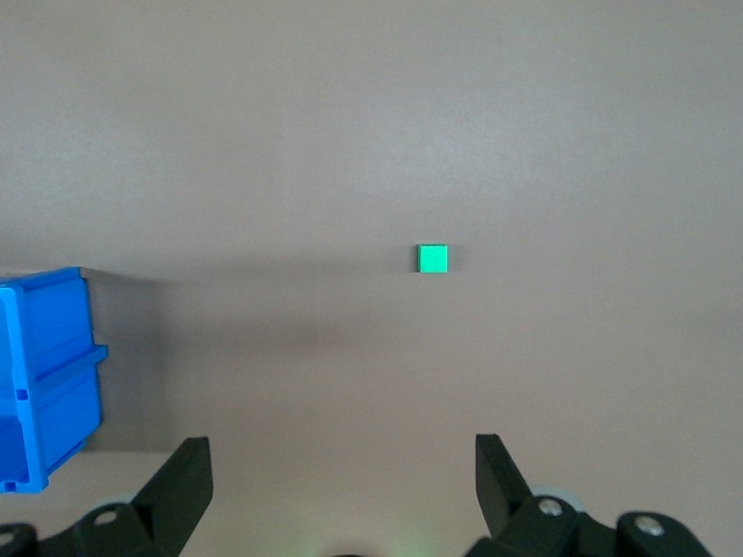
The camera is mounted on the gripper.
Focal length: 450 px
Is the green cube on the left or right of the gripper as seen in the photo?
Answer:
right
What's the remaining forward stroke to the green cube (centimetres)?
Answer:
42.2
